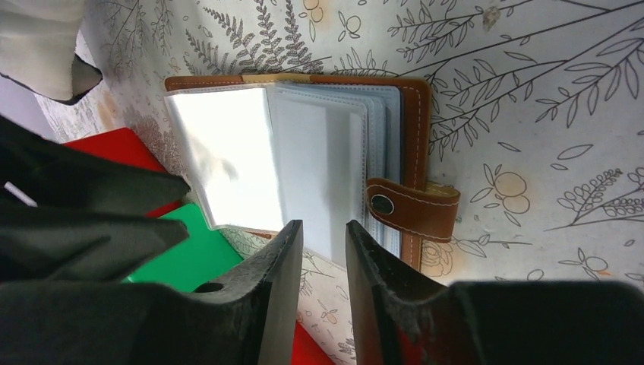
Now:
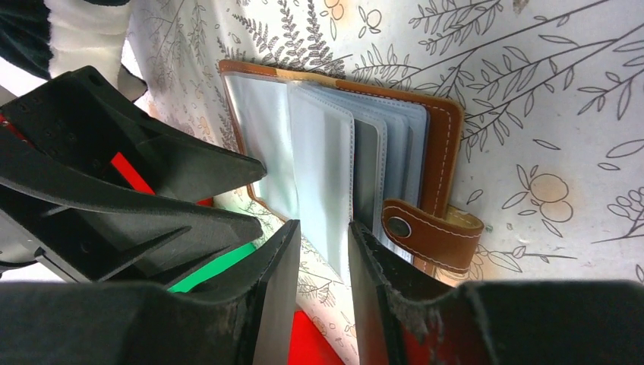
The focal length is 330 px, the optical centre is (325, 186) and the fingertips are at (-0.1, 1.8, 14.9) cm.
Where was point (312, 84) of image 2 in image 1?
[286, 83]
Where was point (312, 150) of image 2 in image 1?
[299, 147]
